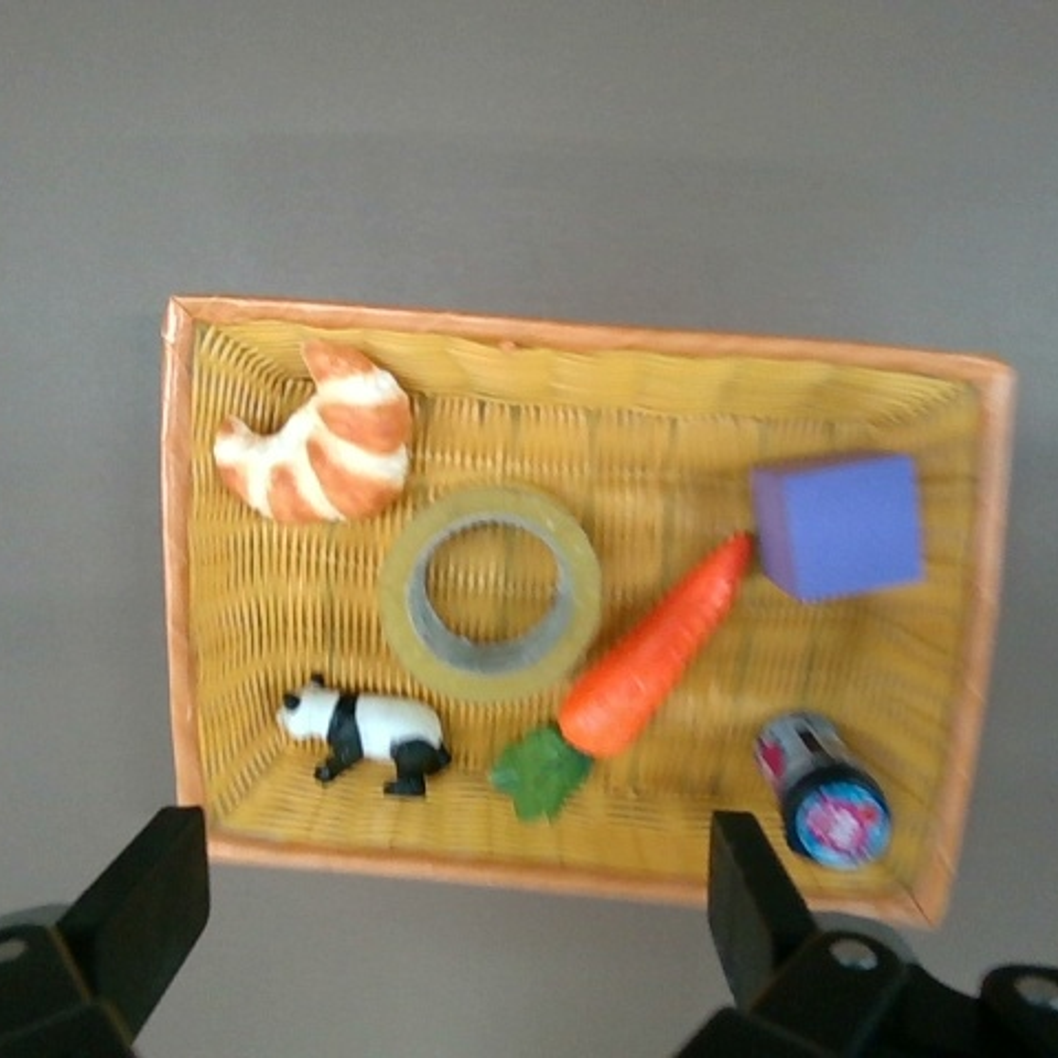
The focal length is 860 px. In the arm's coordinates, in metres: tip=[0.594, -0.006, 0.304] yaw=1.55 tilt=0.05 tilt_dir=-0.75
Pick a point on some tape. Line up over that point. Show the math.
Tape: at (492, 594)
Where the gripper would land: (513, 579)
Error right in the picture ≈ -0.011 m
Error up in the picture ≈ -0.008 m
Picture right, in the arm's axes = (cos(yaw), sin(yaw)) = (cos(1.55), sin(1.55)) = (0.021, 1.000)
Picture up, in the arm's axes = (-sin(yaw), cos(yaw)) = (-1.000, 0.021)
Move = error right × picture right + error up × picture up = -0.011 × (0.021, 1.000) + (-0.008) × (-1.000, 0.021) = (0.008, -0.011) m
Target = tip + move = (0.594, -0.006) + (0.008, -0.011) = (0.602, -0.017) m
Length of the move = √(0.008² + (-0.011)²) = 0.014 m
Lined up before moving (within 0.02 m)? 0.014 < 0.02, so yes
